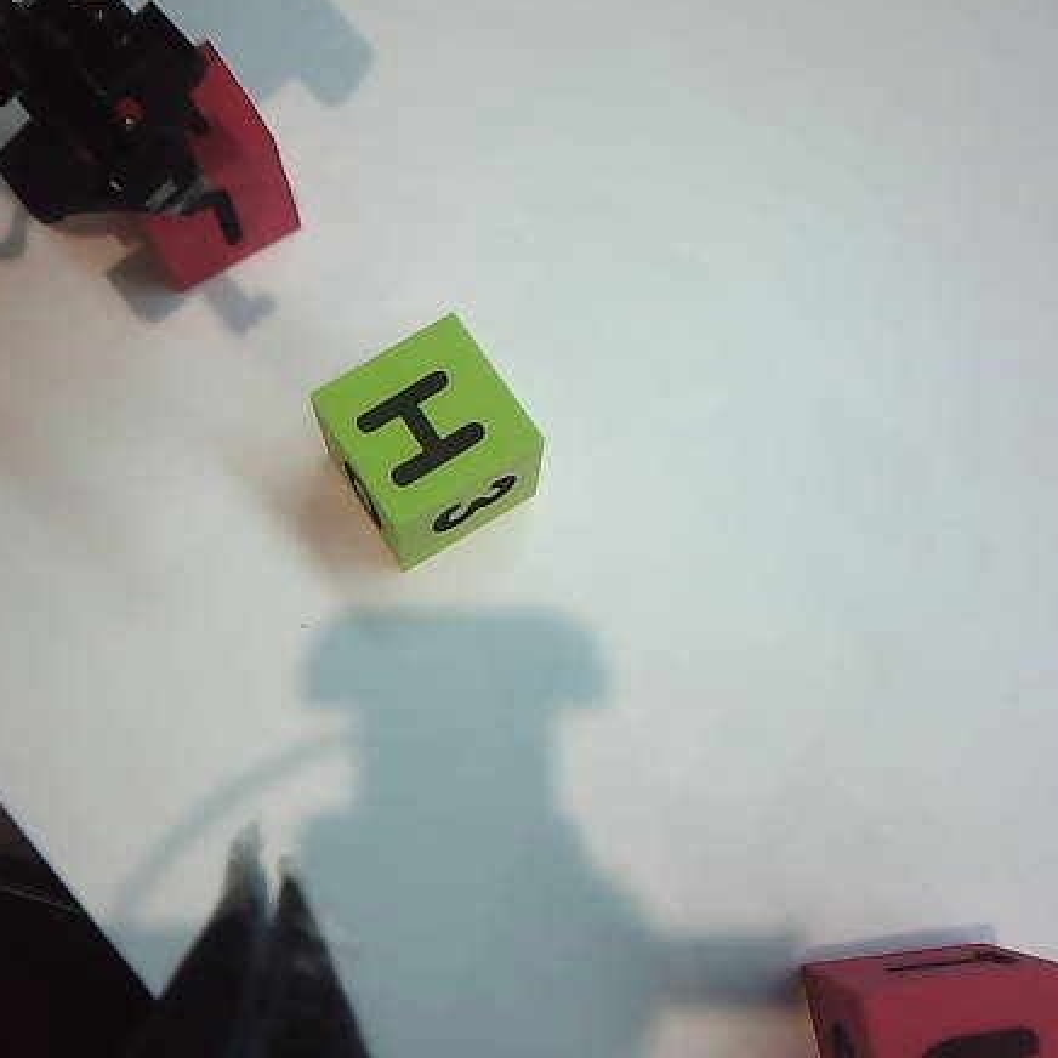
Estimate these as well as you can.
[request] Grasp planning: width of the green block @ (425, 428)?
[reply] 53 mm
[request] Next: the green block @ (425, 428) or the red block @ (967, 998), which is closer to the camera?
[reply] The red block
